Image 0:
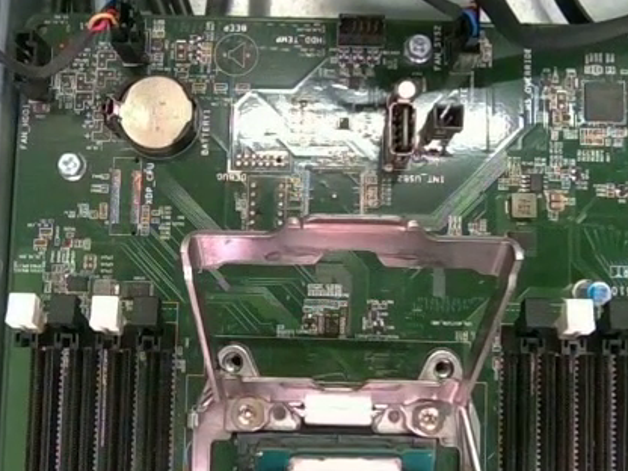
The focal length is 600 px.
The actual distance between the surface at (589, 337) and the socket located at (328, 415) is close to 70 mm.
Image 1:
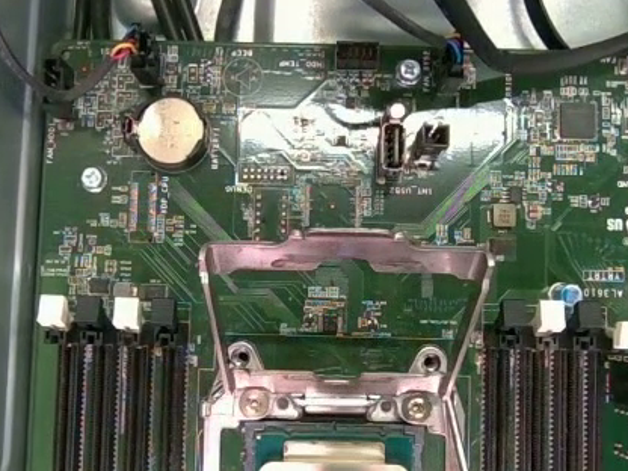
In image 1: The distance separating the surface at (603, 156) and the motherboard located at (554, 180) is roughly 17 mm.
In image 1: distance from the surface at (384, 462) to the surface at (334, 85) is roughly 112 mm
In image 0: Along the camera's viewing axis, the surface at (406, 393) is 154 mm out.
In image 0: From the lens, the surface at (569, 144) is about 167 mm away.
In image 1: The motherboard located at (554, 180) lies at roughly 182 mm from the camera.
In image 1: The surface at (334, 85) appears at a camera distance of 186 mm.
